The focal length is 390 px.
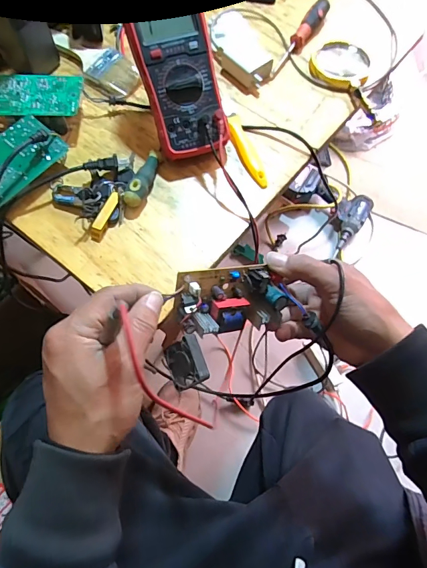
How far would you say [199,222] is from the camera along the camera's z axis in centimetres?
47.0

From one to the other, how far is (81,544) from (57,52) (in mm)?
603

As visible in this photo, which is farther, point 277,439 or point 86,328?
point 277,439

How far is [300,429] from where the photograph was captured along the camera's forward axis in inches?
25.38

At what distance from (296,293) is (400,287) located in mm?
943

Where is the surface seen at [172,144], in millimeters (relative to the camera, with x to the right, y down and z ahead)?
(-50, -169, 468)

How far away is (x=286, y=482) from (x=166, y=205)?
0.380 meters

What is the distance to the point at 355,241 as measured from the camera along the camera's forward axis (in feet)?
3.517

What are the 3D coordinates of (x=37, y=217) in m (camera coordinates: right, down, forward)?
(-0.212, -0.081, 0.466)

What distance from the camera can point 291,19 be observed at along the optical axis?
60.8 cm

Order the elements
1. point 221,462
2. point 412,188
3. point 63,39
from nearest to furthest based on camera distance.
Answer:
point 63,39 < point 221,462 < point 412,188

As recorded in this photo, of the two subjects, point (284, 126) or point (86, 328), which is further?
point (284, 126)

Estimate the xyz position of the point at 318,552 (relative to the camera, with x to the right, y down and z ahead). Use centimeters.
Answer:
(11.5, 29.5, 42.0)

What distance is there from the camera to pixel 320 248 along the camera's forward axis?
1.064 m

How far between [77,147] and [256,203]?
24.5 cm

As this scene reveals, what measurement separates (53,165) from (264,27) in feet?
1.285

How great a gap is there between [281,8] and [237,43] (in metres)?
0.124

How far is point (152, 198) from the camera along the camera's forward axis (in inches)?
18.89

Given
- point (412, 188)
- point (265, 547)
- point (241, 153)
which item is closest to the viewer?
point (265, 547)

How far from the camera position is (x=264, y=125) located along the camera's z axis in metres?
0.528

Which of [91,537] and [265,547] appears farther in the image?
[265,547]

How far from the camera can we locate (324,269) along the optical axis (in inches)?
12.82

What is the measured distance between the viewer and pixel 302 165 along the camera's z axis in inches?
19.85
